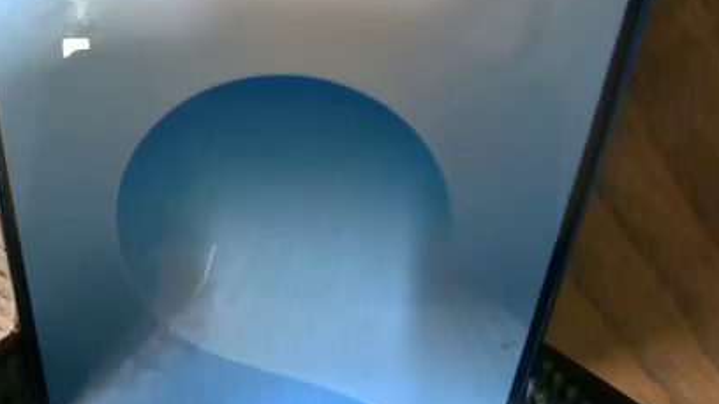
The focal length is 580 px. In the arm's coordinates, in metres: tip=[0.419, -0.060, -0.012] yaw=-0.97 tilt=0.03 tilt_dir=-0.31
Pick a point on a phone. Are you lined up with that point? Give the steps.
Phone: pixel (293, 147)
Spot straight below the gripper: (273, 367)
Offset right in the image ≈ 0.002 m
Offset up in the image ≈ 0.042 m
Image right, in the arm's axes = (cos(yaw), sin(yaw)) = (cos(-0.97), sin(-0.97)) = (0.565, -0.825)
Image up, in the arm's axes = (-sin(yaw), cos(yaw)) = (0.825, 0.565)
Move = offset right · image right + offset up · image up = 0.002 · (0.565, -0.825) + 0.042 · (0.825, 0.565) = (0.036, 0.022) m
New position = tip + move = (0.419, -0.060) + (0.036, 0.022) = (0.455, -0.038) m
Distance to move = √(0.036² + 0.022²) = 0.042 m
Lined up (within 0.02 m)? 0.042 ≥ 0.02, so no
